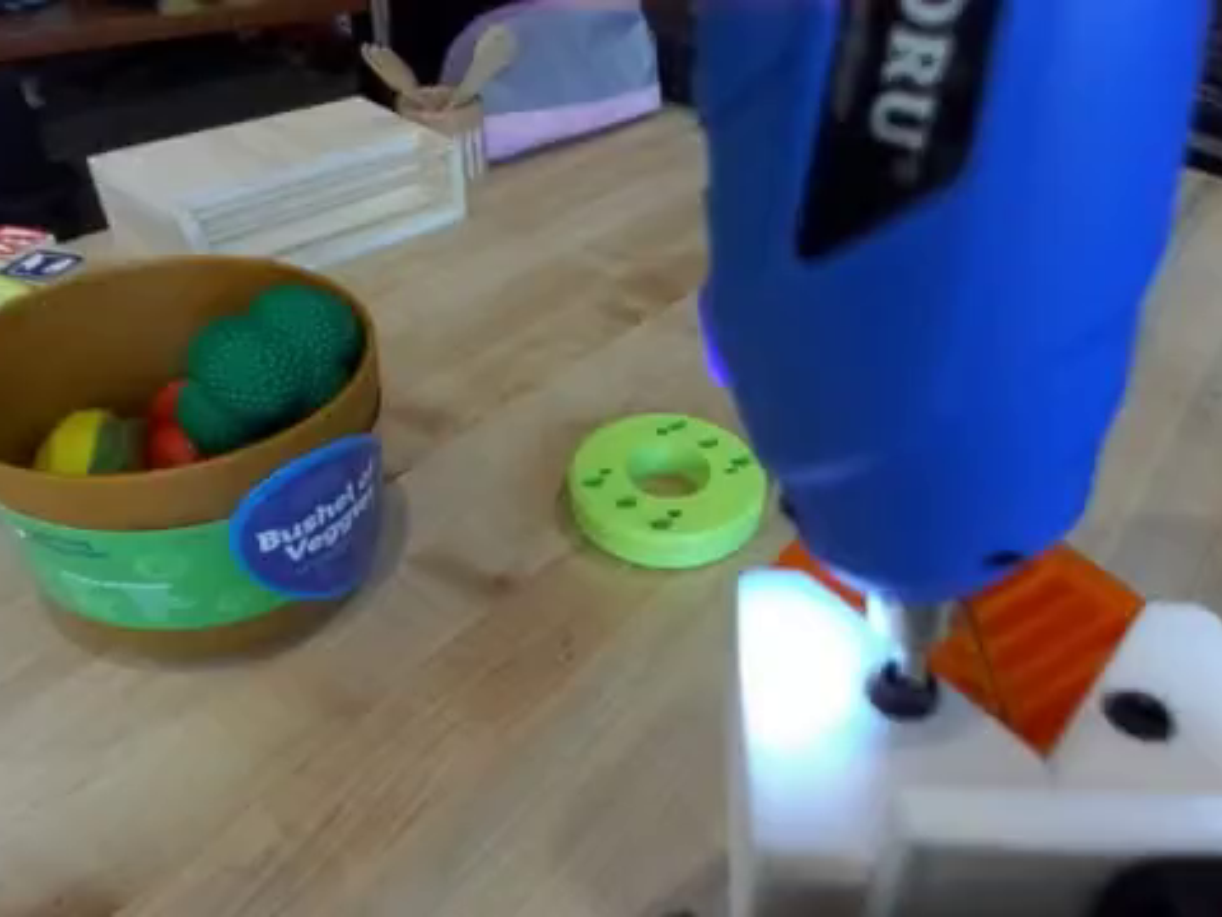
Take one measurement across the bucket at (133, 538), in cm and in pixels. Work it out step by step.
True size ~ 15.6 cm
Edge pixels: (151, 261), (151, 655)
Apparent size = 655 - 261 = 394 px
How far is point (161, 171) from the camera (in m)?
0.55
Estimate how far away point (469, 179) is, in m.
0.68
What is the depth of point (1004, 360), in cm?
7.7
